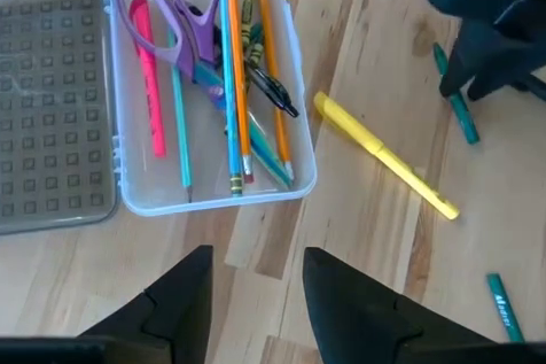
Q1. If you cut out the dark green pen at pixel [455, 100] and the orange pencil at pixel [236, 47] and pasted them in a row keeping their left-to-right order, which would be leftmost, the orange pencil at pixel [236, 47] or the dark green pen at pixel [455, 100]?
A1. The orange pencil

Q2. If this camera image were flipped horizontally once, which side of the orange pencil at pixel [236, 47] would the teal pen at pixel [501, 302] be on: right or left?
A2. Left

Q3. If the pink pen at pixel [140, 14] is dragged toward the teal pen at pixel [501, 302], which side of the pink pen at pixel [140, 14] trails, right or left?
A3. Left

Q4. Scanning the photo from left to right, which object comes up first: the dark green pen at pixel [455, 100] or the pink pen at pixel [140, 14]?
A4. The pink pen

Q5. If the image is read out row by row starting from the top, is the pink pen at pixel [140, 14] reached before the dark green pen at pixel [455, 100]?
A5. Yes

